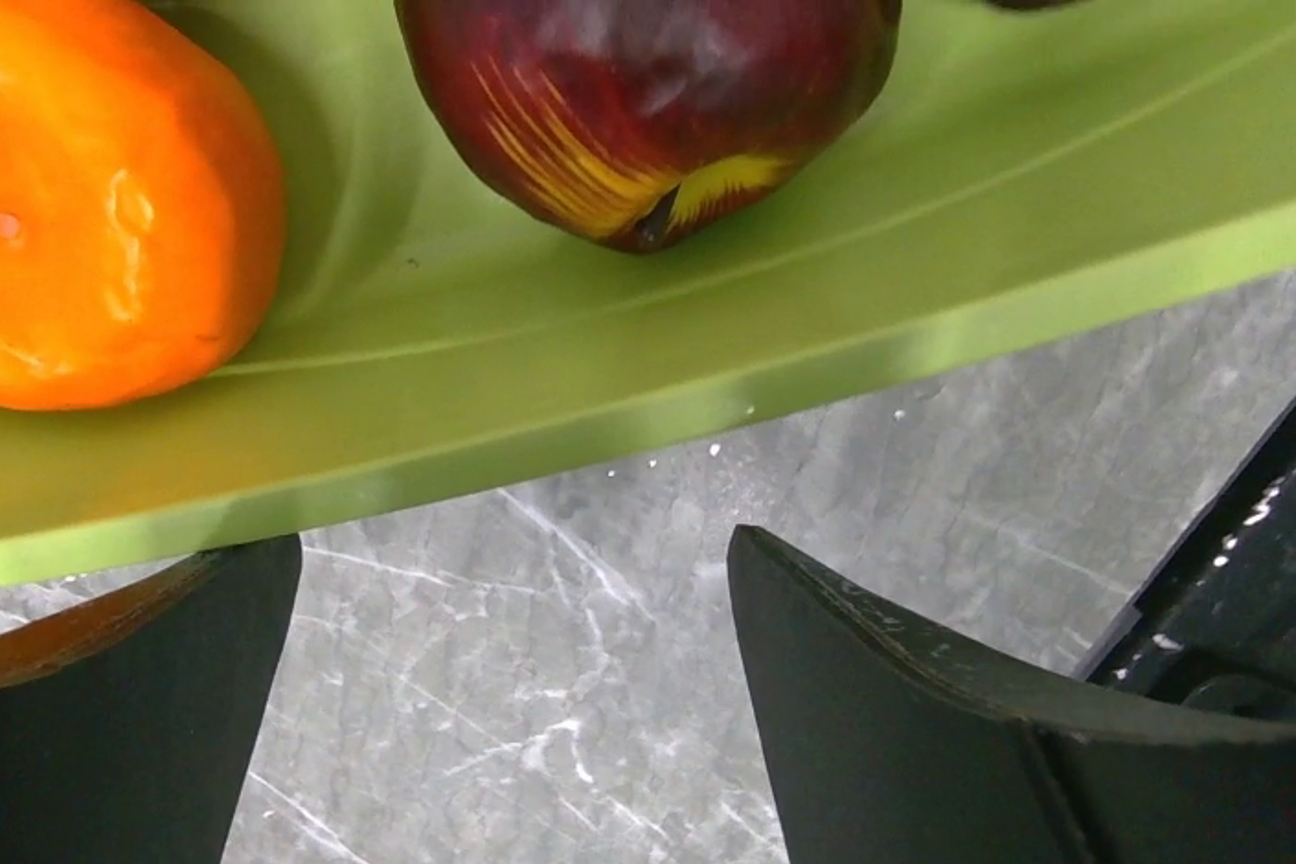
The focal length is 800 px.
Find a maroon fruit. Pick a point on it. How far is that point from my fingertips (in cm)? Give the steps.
Where the fingertips would meet: pixel (511, 539), depth ≈ 14.9 cm
Maroon fruit: pixel (649, 92), depth ≈ 11.2 cm
Ahead = object depth − fingertip depth = 11.2 − 14.9 = -3.7 cm
Right of the fingertips ≈ 2.1 cm
Down from the fingertips ≈ -6.7 cm
Distance = √(ahead² + right² + down²) = √((-3.7)² + 2.1² + (-6.7)²) = 7.9 cm
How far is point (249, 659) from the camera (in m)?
0.126
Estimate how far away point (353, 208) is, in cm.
17.5
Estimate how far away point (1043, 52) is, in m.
0.156
